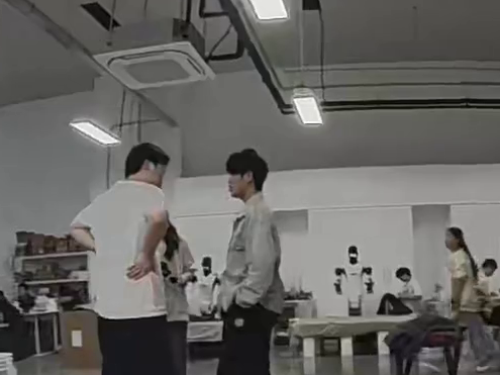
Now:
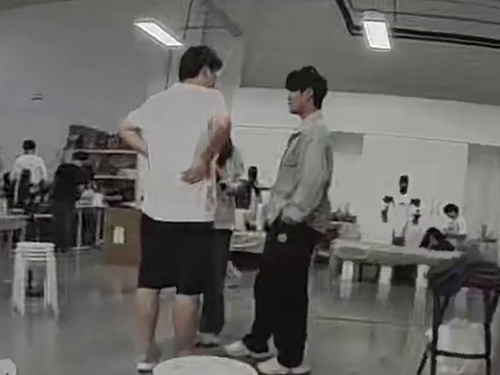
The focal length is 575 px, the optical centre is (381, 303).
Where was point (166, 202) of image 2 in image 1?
[116, 300]
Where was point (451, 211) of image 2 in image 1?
[403, 275]
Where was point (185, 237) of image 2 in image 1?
[141, 332]
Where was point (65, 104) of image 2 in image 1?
[9, 211]
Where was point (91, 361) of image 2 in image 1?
out of view
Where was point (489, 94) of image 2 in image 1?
[425, 154]
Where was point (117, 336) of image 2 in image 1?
out of view
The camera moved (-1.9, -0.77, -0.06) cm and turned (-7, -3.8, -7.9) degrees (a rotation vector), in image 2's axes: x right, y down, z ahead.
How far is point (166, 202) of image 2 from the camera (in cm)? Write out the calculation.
Same point in image 1: (116, 300)
Lens distortion: too large to triangulate
Depth by eye ≈ 278.2 cm
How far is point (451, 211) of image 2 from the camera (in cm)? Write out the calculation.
Same point in image 1: (403, 275)
Lens distortion: small
With the camera's turn undone = (403, 275) rotated by (7, 3.8, 7.9) degrees = (450, 210)
Shift in x = 450 - 451 = -1 px, too small to triangulate
Depth by eye ≈ 885.0 cm
